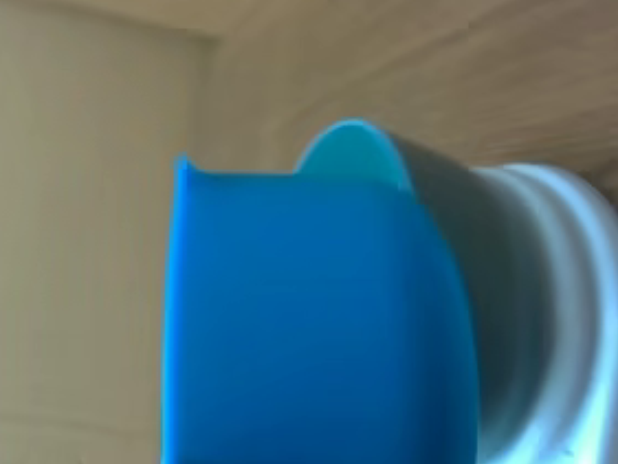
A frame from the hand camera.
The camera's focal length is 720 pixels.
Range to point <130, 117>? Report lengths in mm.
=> Around 1074 millimetres.
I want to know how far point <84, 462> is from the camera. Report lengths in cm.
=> Depth: 109.1 centimetres.
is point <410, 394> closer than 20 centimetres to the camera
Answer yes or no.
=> Yes.
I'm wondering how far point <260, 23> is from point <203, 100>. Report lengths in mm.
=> It's about 272 millimetres.
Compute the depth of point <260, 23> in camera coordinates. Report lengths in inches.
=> Depth: 33.8 inches.
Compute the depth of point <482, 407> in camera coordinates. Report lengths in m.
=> 0.260 metres.
